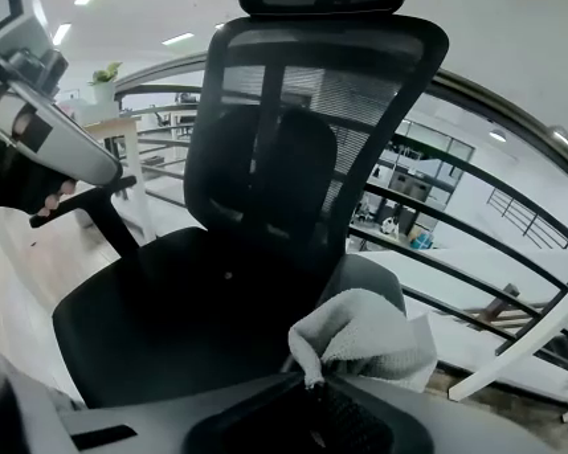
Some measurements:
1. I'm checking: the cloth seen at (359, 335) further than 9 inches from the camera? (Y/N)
N.
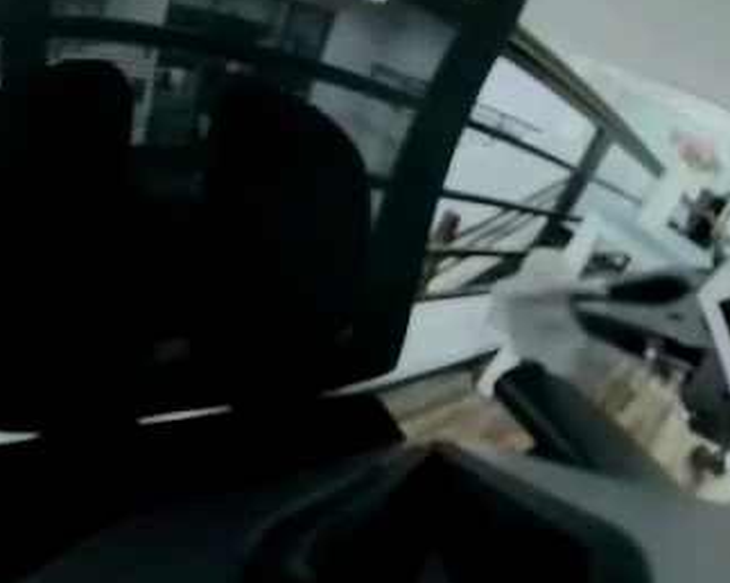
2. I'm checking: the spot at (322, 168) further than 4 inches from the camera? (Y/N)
Y.
